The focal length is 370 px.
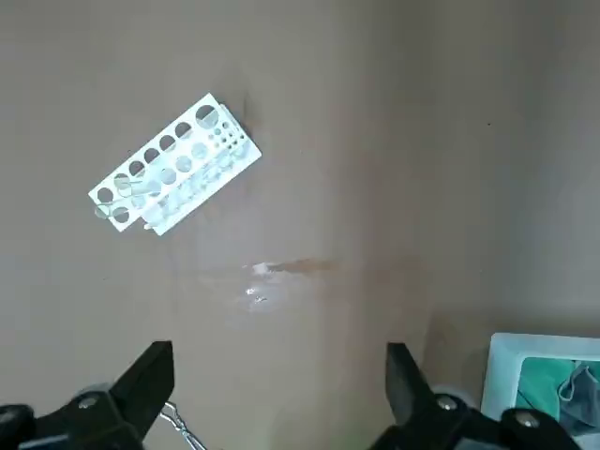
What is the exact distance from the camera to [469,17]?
0.543 metres

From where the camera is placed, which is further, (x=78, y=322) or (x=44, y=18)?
(x=78, y=322)

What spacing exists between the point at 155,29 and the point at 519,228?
2.179 feet

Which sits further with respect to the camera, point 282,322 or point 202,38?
point 282,322

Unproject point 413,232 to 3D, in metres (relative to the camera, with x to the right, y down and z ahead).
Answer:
(0.188, 0.005, 0.608)

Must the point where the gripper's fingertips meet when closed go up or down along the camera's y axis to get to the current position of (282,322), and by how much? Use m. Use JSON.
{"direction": "down", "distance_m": 0.112}

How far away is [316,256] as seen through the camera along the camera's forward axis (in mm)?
616

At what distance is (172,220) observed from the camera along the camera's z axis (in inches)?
23.57

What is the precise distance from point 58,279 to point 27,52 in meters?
0.367

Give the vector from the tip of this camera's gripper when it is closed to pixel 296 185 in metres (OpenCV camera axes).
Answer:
(0.000, -0.124, 0.437)

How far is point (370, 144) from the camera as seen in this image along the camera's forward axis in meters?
0.580

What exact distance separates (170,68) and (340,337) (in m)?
0.526

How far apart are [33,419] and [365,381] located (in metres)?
0.634

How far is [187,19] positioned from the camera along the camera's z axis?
21.45 inches

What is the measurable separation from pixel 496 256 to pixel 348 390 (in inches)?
13.94

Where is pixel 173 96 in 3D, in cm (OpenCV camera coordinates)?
(-20.0, -21.0, 56.6)

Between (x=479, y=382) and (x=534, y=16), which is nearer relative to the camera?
(x=534, y=16)

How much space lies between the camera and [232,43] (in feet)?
1.808

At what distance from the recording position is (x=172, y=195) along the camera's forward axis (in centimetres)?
58.5

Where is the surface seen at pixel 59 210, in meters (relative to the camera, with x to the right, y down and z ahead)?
(-0.403, -0.033, 0.601)

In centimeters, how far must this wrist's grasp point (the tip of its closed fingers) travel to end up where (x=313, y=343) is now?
51.5

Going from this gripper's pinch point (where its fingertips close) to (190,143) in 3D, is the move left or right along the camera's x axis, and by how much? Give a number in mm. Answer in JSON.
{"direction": "left", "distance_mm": 141}

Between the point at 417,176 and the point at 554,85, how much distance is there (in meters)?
0.250

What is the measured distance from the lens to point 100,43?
55.2 cm

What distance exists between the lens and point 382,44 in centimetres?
55.1
